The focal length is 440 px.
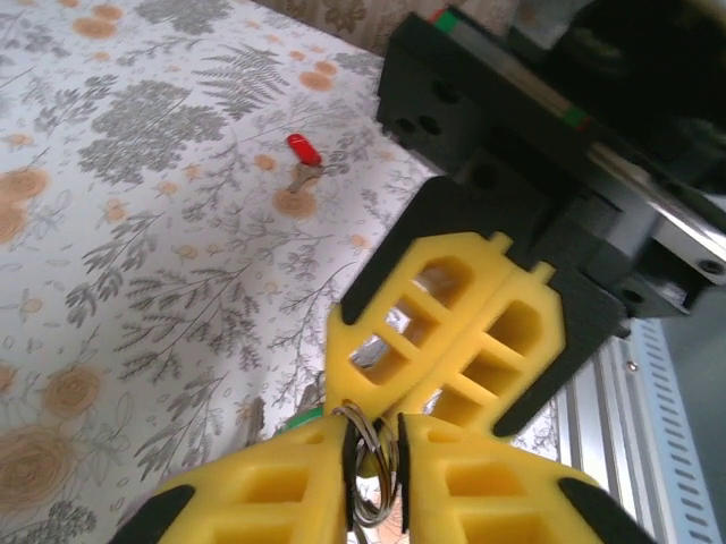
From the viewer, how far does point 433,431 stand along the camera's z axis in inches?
3.20

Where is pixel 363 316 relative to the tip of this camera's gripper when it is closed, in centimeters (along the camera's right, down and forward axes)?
(-0.3, -2.5, 0.2)

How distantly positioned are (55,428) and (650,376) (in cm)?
45.5

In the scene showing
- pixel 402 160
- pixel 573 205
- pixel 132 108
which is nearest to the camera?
pixel 573 205

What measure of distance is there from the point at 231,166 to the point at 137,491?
271mm

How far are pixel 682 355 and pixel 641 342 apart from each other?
48 mm

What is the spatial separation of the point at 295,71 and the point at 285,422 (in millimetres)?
423

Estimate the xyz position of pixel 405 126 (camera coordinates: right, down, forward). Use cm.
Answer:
(1.1, -4.1, 12.4)

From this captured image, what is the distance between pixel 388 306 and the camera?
0.095m

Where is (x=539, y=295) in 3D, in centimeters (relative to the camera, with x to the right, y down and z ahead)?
(3.6, 0.5, 9.2)

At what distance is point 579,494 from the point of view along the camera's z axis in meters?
0.060

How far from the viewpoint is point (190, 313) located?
0.300 metres

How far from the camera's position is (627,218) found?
0.296ft

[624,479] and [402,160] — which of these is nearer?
[624,479]

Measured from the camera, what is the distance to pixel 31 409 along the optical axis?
23.7 centimetres

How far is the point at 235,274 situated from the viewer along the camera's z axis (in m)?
0.330

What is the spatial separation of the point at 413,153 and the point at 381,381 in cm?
7.2

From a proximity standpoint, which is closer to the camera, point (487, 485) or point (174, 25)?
point (487, 485)

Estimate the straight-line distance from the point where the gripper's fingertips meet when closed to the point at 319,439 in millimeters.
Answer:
18

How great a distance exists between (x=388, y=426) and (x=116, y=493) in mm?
201

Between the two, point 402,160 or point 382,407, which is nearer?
point 382,407

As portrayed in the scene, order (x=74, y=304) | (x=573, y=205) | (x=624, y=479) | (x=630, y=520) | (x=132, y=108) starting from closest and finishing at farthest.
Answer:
(x=630, y=520) → (x=573, y=205) → (x=74, y=304) → (x=624, y=479) → (x=132, y=108)

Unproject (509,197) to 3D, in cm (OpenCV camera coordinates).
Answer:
(3.0, -1.6, 9.1)

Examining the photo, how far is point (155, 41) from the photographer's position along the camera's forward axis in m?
0.482

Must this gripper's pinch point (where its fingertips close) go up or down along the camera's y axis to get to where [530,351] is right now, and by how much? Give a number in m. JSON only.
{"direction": "up", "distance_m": 0.017}

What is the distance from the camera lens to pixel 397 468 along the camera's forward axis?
96mm

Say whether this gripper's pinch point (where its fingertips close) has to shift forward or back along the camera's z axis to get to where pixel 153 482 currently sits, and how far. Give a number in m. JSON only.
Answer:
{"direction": "forward", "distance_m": 0.140}
